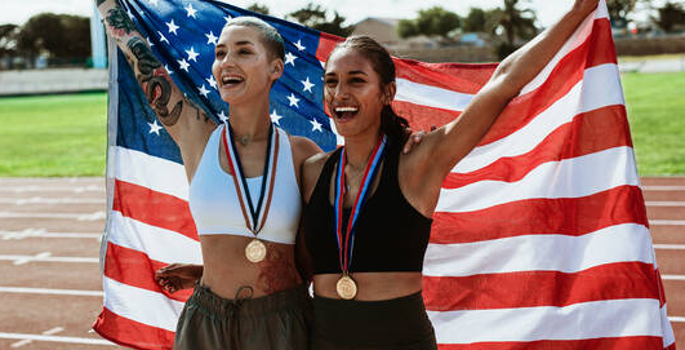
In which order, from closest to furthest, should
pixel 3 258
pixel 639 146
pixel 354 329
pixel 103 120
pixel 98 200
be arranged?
1. pixel 354 329
2. pixel 3 258
3. pixel 98 200
4. pixel 639 146
5. pixel 103 120

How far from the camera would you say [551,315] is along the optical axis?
3397 mm

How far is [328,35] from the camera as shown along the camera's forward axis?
4.04 meters

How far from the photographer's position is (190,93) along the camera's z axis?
4062mm

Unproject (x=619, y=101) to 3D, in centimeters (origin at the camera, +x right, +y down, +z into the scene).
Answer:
(106, -28, 309)

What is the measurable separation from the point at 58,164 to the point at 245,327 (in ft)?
57.2

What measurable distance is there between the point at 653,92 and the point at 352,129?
32.3m

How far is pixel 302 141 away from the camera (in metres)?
3.19

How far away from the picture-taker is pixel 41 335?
263 inches

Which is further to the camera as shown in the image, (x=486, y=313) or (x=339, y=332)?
(x=486, y=313)

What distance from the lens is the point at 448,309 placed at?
3.76 meters

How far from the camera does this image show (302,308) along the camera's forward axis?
9.62 feet

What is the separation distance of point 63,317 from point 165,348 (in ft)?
11.4

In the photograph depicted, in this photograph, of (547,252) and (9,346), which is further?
(9,346)

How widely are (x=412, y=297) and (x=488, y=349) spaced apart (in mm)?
1056

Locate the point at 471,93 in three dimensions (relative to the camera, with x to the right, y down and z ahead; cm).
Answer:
(61, -38, 377)

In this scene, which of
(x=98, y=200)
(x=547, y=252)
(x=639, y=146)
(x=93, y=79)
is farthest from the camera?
(x=93, y=79)

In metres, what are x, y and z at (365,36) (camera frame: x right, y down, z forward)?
(0.08, -0.49, 2.86)

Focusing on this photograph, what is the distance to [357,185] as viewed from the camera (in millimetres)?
2759

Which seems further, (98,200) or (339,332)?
(98,200)

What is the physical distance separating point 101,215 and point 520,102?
1000cm

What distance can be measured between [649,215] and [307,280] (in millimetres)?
8846

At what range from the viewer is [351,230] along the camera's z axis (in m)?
2.65
